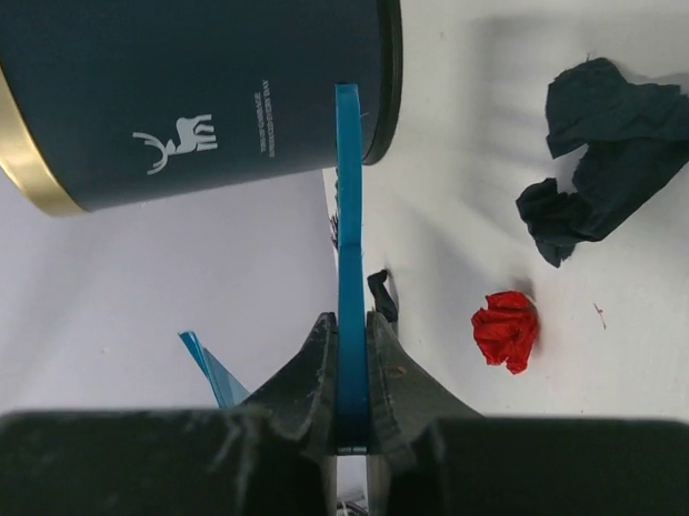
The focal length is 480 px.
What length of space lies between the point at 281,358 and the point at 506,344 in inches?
22.91

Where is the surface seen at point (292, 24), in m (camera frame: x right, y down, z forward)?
(-0.033, -0.148, 0.306)

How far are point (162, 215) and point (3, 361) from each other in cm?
30.1

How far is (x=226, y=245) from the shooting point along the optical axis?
0.69 metres

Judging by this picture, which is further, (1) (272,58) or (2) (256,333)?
(2) (256,333)

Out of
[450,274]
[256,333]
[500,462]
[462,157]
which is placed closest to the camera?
[500,462]

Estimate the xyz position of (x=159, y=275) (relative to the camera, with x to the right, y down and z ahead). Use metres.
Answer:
(-0.260, 0.025, 0.684)

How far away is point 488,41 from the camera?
0.767 feet

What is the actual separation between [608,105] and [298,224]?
0.58m

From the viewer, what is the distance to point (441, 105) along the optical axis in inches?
11.57

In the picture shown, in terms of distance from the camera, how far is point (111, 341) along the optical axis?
27.67 inches

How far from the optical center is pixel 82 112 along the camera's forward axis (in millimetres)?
293

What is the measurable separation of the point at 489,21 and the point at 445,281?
177 mm

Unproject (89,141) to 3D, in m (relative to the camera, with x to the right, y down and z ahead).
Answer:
(-0.160, -0.073, 0.305)

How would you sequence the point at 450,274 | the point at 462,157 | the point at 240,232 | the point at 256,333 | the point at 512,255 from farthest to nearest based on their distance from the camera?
the point at 256,333, the point at 240,232, the point at 450,274, the point at 462,157, the point at 512,255

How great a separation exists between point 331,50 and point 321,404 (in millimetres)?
290

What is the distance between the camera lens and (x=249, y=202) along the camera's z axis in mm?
678

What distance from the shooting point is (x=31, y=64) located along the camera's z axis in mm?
274

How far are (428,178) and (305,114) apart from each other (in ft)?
0.32

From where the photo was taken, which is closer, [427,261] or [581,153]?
[581,153]

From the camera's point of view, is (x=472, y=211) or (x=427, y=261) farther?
(x=427, y=261)

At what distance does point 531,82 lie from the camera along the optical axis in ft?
0.69

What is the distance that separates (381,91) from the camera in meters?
0.34
